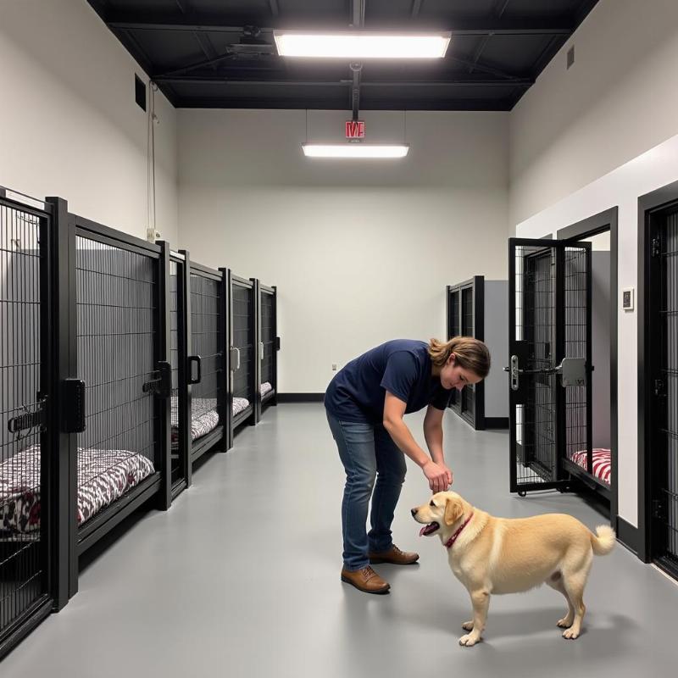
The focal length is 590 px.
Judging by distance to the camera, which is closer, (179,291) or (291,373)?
(179,291)

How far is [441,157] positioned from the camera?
915cm

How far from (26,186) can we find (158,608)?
12.6 feet

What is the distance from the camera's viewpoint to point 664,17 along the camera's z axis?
15.2 ft

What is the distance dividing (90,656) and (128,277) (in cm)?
217

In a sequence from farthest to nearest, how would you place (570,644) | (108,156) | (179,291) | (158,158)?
(158,158) > (108,156) > (179,291) > (570,644)

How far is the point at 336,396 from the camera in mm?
2820

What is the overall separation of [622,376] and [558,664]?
69.3 inches

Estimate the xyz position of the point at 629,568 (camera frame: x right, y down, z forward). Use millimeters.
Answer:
(1459, 1152, 2977)

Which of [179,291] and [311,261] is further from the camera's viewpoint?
[311,261]

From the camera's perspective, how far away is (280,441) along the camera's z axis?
6.23 meters

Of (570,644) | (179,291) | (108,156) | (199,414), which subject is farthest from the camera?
(108,156)

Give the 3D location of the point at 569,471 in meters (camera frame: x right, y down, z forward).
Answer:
(1.66, 0.96, 4.28)

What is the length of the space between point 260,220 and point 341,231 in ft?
4.15

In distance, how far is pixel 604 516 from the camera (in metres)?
3.77

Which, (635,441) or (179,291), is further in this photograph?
(179,291)

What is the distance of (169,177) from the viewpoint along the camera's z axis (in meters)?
8.81

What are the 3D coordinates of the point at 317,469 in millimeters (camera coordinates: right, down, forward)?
(-185, 1112, 5062)

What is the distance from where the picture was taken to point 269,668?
2.12 meters

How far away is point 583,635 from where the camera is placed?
2344 mm

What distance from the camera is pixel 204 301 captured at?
5.58 meters

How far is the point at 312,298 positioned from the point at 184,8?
4.35 metres

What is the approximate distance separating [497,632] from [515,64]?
23.8ft
